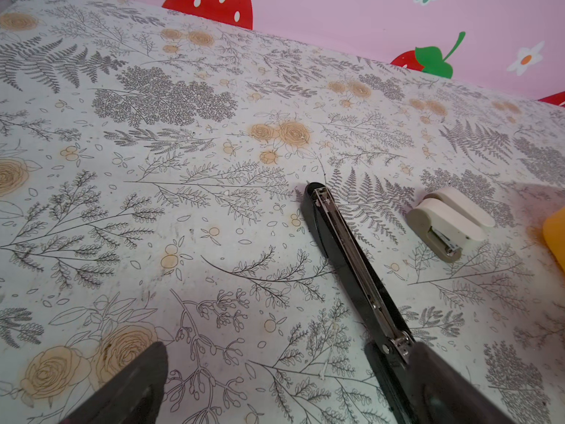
<question>What's the approach distance from the fingertips to the cream stapler in centimetres?</question>
<answer>approximately 15.1 cm</answer>
<question>What left-right shift would put the TCP in line with the cream stapler in centimetres?</question>
<answer>15.9 cm to the right</answer>
